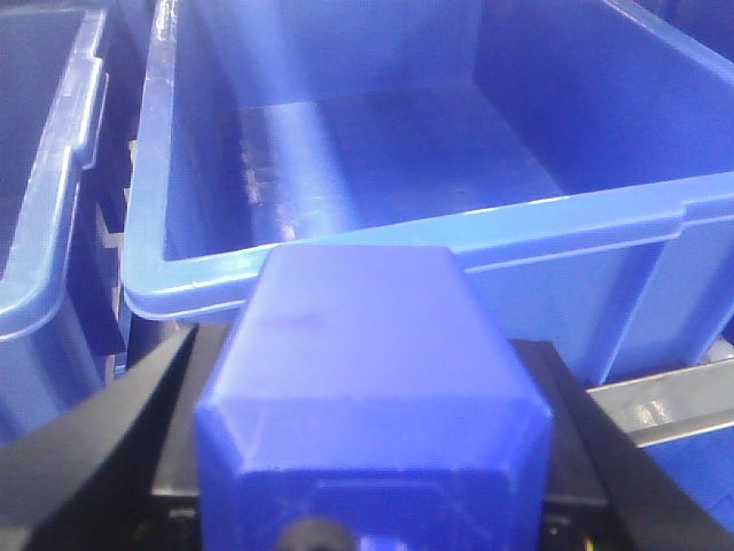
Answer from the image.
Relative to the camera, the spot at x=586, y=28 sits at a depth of 0.46 meters.
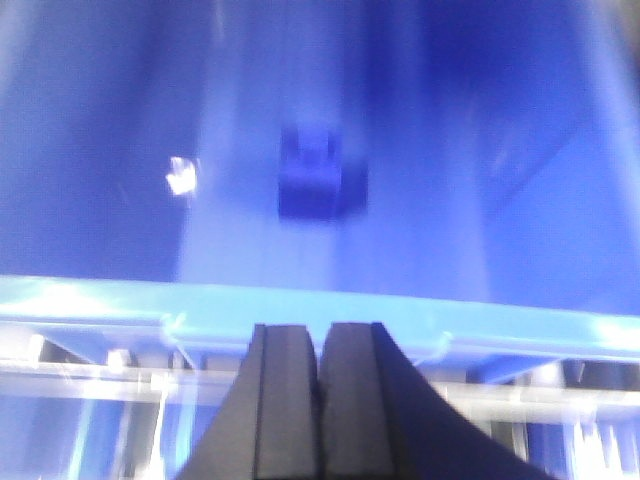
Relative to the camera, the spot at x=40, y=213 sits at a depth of 0.30 meters.
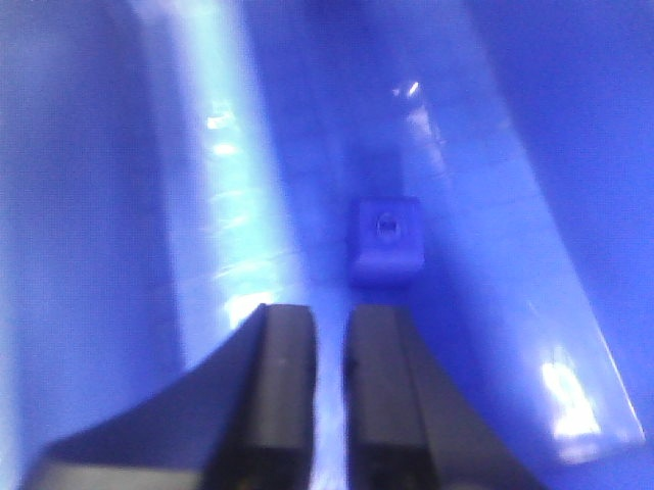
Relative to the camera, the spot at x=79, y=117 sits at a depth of 0.32 meters.
